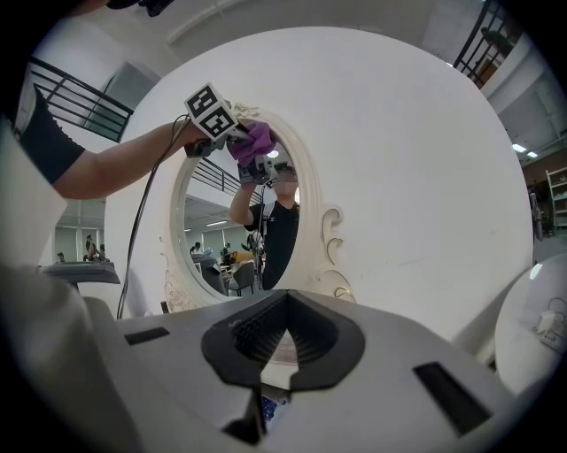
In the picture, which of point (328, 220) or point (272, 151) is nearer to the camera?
point (328, 220)

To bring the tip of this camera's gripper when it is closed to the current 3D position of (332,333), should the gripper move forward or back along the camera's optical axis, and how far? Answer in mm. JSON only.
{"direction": "back", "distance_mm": 52}

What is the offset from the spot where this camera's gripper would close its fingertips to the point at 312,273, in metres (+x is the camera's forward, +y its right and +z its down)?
(0.163, 0.061, 0.050)

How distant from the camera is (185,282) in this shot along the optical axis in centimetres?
35.3

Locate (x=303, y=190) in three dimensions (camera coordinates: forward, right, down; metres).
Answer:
(0.281, 0.036, -0.073)

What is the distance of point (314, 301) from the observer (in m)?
0.08

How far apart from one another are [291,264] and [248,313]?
0.704ft

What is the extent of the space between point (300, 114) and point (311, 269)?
38.9 cm

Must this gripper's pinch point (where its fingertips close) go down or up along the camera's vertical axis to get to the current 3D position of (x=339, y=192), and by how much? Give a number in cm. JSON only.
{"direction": "up", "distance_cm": 12.2}

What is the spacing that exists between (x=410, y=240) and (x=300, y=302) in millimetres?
305

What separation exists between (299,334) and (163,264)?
0.57m

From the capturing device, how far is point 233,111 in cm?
34.0

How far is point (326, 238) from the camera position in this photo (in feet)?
0.88

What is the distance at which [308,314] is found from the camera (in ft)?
0.25

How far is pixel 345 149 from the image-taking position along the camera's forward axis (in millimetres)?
270

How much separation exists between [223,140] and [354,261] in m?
0.38

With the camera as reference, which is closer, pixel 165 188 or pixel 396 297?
pixel 396 297

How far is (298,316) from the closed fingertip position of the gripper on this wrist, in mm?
29

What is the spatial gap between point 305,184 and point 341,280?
0.22 m

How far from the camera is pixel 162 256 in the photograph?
38.7cm

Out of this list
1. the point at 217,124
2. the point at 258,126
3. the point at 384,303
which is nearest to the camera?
the point at 217,124

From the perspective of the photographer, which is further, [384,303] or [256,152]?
[256,152]

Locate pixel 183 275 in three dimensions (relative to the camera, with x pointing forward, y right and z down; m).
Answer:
(0.360, -0.336, 0.166)

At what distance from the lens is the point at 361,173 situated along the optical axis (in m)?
0.26

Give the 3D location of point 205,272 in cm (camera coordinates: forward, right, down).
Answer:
(100.1, -68.2, 40.0)

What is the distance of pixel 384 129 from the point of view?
0.25 metres

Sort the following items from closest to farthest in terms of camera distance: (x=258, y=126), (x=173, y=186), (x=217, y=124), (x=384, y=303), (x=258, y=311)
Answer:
(x=258, y=311), (x=217, y=124), (x=384, y=303), (x=258, y=126), (x=173, y=186)
